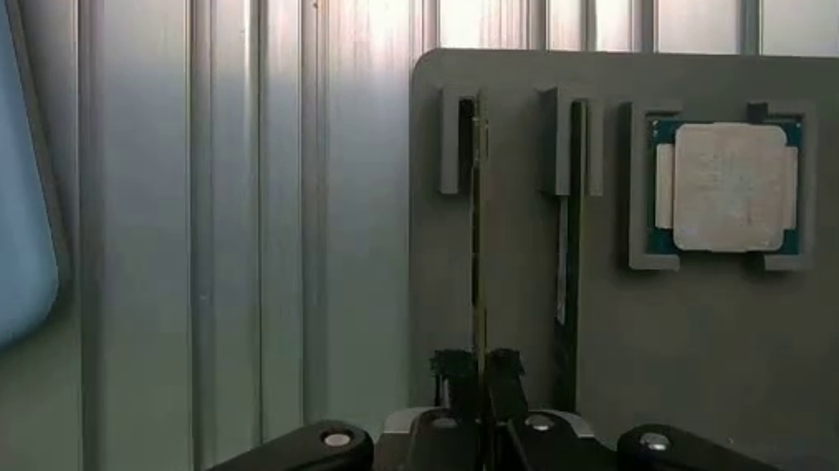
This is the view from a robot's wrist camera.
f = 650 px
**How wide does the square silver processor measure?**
48 millimeters

